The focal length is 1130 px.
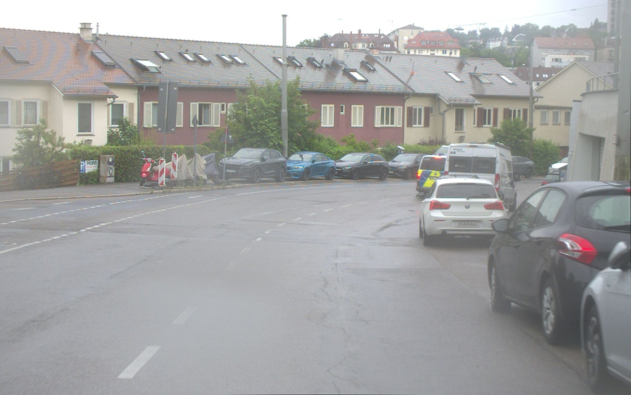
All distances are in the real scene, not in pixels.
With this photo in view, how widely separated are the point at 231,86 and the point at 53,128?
19.3 meters

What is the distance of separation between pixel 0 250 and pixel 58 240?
2525 millimetres

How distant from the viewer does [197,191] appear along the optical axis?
44.2 meters

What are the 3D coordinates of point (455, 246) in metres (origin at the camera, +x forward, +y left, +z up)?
(23.64, -2.98, -1.09)

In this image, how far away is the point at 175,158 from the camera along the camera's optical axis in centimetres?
4375

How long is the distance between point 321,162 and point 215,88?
531 inches

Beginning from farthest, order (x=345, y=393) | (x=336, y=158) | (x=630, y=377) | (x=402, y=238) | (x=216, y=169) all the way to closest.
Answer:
(x=336, y=158) > (x=216, y=169) > (x=402, y=238) > (x=345, y=393) > (x=630, y=377)

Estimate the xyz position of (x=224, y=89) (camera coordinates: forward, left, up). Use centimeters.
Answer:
(6842, 537, 627)

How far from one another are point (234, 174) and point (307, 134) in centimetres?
1313

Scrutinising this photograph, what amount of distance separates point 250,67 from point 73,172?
27.6m

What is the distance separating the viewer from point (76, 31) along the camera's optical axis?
6580cm

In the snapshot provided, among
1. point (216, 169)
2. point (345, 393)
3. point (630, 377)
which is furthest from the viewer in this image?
point (216, 169)

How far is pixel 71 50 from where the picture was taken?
6370cm

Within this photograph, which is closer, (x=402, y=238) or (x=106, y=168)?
(x=402, y=238)

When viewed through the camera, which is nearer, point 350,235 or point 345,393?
point 345,393

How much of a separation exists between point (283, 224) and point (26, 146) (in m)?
33.5

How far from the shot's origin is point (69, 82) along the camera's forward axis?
59692 millimetres

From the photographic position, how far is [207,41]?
7263cm

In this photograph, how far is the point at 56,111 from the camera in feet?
197

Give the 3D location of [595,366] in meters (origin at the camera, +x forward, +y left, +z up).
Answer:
(8.12, -2.03, -1.24)

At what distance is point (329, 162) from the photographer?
5714 centimetres

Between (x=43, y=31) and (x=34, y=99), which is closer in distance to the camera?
(x=34, y=99)

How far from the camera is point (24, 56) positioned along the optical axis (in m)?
60.1
